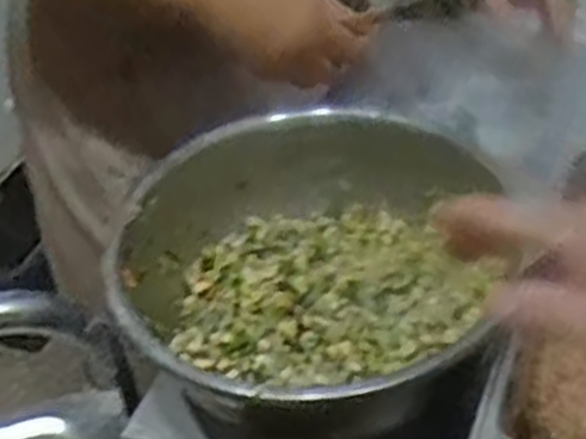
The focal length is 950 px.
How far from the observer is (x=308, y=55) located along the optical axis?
71.4cm

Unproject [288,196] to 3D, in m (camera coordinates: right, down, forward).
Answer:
(-0.004, -0.018, 0.743)

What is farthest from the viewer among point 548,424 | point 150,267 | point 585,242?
point 150,267

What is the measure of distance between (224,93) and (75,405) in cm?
26.9

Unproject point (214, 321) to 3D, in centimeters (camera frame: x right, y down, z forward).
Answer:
(-5.5, 7.1, 66.5)

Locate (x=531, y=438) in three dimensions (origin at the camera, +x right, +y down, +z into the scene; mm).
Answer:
(149, 137, 585)

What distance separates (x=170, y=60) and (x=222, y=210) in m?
0.13

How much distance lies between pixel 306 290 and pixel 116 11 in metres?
0.28

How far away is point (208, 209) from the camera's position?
0.75 metres

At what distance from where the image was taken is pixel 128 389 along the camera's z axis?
28.43 inches

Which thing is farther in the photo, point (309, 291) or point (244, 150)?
point (244, 150)

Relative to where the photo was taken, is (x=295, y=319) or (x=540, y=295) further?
(x=295, y=319)

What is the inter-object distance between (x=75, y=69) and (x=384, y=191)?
286mm

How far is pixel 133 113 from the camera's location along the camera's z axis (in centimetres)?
82.1

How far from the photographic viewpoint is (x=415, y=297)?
60.7 centimetres

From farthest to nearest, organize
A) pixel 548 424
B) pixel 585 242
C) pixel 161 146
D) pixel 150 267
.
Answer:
pixel 161 146 → pixel 150 267 → pixel 548 424 → pixel 585 242

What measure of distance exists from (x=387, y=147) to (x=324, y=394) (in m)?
0.24

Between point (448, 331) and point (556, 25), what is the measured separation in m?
0.38

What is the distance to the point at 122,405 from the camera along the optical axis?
72.6 centimetres

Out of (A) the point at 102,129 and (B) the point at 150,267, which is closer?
(B) the point at 150,267

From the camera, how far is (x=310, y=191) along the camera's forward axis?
29.41 inches

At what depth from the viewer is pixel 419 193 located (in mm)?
722

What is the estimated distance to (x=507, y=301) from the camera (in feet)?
1.33
